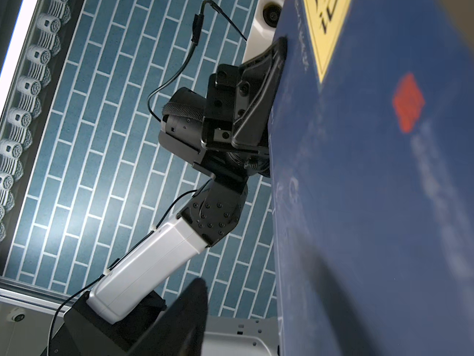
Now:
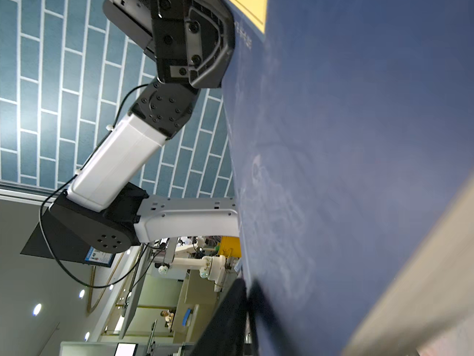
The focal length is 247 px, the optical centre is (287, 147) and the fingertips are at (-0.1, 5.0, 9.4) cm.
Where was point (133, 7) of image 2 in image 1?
[182, 129]
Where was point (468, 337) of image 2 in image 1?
out of view
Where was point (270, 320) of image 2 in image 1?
out of view
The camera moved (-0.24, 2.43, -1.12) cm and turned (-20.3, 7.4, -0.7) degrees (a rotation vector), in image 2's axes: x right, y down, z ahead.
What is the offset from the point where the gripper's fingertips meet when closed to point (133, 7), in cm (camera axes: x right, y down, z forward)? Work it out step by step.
In image 1: (182, 129)
Lens distortion: small, but non-square pixels can throw off triangulation
Estimated depth ≈ 22.5 cm
Right of the camera ≈ -14.1 cm
Down from the camera ≈ -12.0 cm
From the fingertips = (right, down, depth) − fingertips = (-14.1, -12.0, 22.5) − (-0.1, 5.0, 9.4) = (-14.0, -17.0, 13.1) cm
Between the fingers? no
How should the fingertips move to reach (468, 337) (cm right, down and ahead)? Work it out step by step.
In image 1: out of view, so can't triangulate
Estimated depth ≈ 22.4 cm
Right of the camera ≈ 16.5 cm
Down from the camera ≈ 16.2 cm
From the fingertips = (right, down, depth) − fingertips = (16.5, 16.2, 22.4) − (-0.1, 5.0, 9.4) = (16.6, 11.2, 13.0) cm
Between the fingers? no
